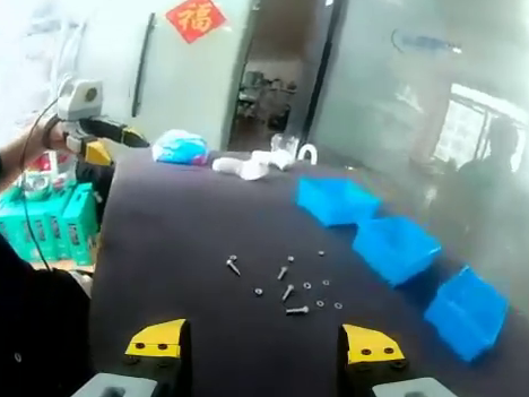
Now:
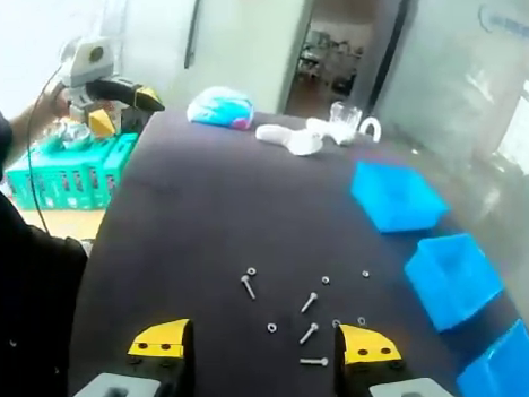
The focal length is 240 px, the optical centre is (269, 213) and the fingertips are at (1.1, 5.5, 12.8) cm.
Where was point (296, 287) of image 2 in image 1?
[269, 265]
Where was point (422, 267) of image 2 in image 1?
[366, 242]
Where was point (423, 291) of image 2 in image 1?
[372, 259]
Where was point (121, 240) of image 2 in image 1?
[118, 259]
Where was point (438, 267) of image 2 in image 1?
[380, 240]
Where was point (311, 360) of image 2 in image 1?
[295, 309]
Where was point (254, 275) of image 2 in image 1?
[236, 260]
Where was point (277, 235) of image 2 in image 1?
[246, 235]
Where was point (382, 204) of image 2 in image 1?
[325, 206]
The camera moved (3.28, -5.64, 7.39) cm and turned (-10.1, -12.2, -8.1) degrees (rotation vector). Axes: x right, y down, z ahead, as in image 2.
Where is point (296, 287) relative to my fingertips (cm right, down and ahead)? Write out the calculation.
Same point in image 1: (269, 265)
Lens distortion: small
With the camera's turn undone = (269, 265) rotated by (10.1, 12.2, 8.1) degrees = (316, 226)
Parallax in y = 226 - 287 = -61 px
Pixels from centre = 226 - 213 = 13 px
Depth = (focal length × move down - pixels from centre × move ahead) / parallax = (240 × (-5.64) - 13 × 7.39) / (-61) = (-1353.6 - 96.07) / (-61) = -1449.67 / (-61) = 23.8 cm
Right of the camera ≈ 2.8 cm
Down from the camera ≈ 7.7 cm
From the fingertips = (right, down, depth) - fingertips = (2.8, 7.7, 23.8) - (1.1, 5.5, 12.8) = (1.7, 2.2, 11.0) cm
Between the fingers? no
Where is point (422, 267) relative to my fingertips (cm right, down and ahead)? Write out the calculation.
Same point in image 1: (366, 242)
Lens distortion: too large to triangulate
Depth by eye ≈ 25.2 cm
Right of the camera ≈ 19.2 cm
Down from the camera ≈ 6.8 cm
From the fingertips = (right, down, depth) - fingertips = (19.2, 6.8, 25.2) - (1.1, 5.5, 12.8) = (18.1, 1.3, 12.4) cm
Between the fingers? no
